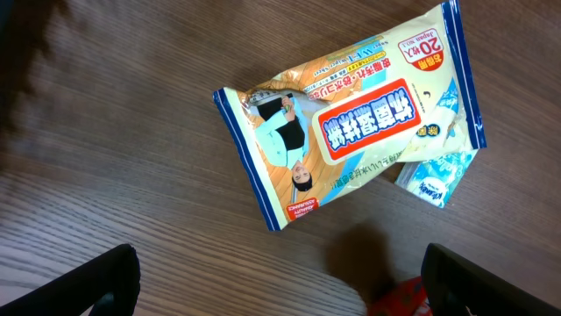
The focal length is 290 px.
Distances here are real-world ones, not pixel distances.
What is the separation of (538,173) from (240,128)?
35.3 cm

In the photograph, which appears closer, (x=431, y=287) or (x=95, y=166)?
(x=431, y=287)

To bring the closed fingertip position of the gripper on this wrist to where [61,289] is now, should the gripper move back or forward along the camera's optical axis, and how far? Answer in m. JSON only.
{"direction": "back", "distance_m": 0.030}

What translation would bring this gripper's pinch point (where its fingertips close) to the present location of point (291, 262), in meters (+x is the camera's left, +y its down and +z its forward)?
(-0.012, 0.078, 0.213)

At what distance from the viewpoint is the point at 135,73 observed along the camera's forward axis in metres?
0.242

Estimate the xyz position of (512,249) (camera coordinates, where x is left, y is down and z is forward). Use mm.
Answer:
(-290, 114, 353)

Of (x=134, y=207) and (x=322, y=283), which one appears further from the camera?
(x=322, y=283)

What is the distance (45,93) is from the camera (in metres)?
0.235

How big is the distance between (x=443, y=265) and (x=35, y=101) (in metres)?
0.306

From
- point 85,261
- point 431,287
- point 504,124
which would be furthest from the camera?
point 504,124

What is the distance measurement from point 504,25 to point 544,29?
0.154 feet

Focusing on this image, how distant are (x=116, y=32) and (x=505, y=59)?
0.373 meters

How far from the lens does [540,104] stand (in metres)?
0.310

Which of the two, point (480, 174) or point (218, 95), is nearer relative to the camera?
point (218, 95)

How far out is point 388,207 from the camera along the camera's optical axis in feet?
1.020

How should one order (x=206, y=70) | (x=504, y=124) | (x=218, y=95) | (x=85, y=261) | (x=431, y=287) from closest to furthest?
(x=431, y=287), (x=218, y=95), (x=206, y=70), (x=85, y=261), (x=504, y=124)

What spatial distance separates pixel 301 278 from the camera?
316 mm

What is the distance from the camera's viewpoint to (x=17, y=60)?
0.226 meters

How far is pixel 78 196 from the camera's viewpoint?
0.847 ft

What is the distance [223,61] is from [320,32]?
9.1 centimetres

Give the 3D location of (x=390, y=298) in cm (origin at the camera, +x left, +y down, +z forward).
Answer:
(-12.5, 16.0, 32.3)

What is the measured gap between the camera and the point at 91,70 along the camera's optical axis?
23.6 centimetres

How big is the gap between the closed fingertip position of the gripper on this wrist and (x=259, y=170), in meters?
0.150

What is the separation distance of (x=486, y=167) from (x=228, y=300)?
0.324 meters

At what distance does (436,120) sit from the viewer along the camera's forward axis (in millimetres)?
245

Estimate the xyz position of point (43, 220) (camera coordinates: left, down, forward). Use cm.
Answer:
(21.8, 5.7, 25.9)

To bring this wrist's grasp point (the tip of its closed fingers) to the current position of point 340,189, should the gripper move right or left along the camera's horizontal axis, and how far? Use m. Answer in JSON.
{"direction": "right", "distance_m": 0.054}
